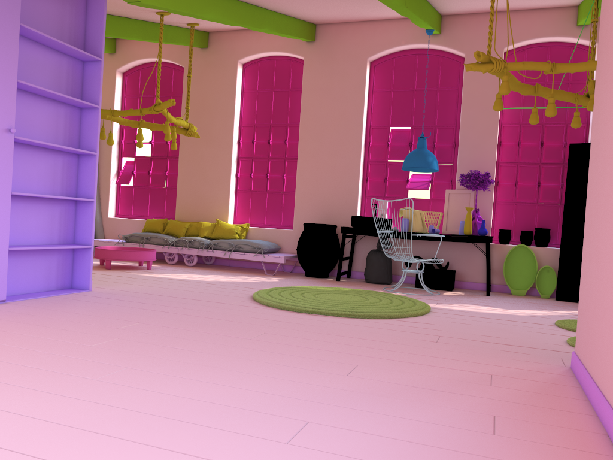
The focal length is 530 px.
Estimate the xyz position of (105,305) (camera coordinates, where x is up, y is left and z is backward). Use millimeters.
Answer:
(-608, 1775, -4677)

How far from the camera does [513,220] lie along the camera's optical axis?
796cm

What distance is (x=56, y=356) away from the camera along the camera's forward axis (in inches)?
117

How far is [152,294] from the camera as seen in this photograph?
5.47m

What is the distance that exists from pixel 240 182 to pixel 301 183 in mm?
1267

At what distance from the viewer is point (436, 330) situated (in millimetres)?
4476

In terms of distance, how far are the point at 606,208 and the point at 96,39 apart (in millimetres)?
4862

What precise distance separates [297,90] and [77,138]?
15.0ft

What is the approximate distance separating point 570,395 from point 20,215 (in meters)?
4.60

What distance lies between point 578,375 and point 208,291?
3.92 metres

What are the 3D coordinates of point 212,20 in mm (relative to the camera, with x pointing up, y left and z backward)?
(2405, 1053, -5929)

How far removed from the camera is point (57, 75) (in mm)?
5116

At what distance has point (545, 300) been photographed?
7161mm

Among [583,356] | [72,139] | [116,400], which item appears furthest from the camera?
[72,139]

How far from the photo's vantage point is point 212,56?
944 cm

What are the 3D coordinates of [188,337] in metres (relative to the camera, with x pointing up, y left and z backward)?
(-0.69, 0.81, -3.64)

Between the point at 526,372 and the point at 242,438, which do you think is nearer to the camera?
the point at 242,438

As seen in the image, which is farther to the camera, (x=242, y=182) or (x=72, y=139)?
(x=242, y=182)

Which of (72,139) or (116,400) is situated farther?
(72,139)

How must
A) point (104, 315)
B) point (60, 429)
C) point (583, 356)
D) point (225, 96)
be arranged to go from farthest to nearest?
point (225, 96) → point (104, 315) → point (583, 356) → point (60, 429)

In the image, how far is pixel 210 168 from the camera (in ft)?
31.0

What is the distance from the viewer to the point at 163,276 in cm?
713

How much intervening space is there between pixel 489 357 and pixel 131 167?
8501 mm
